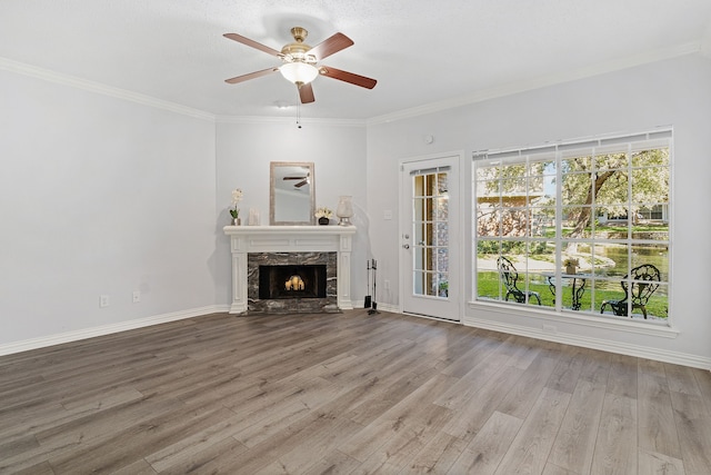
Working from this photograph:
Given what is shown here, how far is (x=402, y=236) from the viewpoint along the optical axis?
4.85 metres

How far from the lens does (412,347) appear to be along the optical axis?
3424 millimetres

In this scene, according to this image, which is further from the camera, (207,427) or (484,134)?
(484,134)

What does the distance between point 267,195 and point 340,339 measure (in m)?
2.43

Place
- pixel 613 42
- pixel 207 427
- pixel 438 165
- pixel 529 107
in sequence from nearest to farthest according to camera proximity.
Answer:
pixel 207 427 < pixel 613 42 < pixel 529 107 < pixel 438 165

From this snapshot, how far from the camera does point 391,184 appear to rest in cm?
495

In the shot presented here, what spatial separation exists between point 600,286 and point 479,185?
10.8 ft

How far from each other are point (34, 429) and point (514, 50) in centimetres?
446

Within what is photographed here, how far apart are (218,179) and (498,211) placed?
12.3ft

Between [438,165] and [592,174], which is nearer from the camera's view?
[592,174]

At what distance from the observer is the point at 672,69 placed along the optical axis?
10.1ft

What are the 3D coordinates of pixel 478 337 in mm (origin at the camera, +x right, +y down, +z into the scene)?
(1320, 1076, 3746)

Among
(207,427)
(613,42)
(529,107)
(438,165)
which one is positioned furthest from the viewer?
(438,165)

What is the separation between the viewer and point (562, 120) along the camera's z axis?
142 inches

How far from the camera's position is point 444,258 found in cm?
449

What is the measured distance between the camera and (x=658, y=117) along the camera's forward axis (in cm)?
312

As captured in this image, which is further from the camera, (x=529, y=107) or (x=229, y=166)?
(x=229, y=166)

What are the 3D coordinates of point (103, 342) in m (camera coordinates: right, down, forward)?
(-2.62, 1.09, 3.63)

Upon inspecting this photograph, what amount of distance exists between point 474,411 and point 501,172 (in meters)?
2.81

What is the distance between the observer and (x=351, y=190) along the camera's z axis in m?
5.16

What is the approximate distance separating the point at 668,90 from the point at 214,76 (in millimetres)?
4317

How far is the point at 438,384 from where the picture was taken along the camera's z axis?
2607mm

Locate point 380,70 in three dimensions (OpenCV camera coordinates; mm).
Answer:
(254, -1695, 3543)
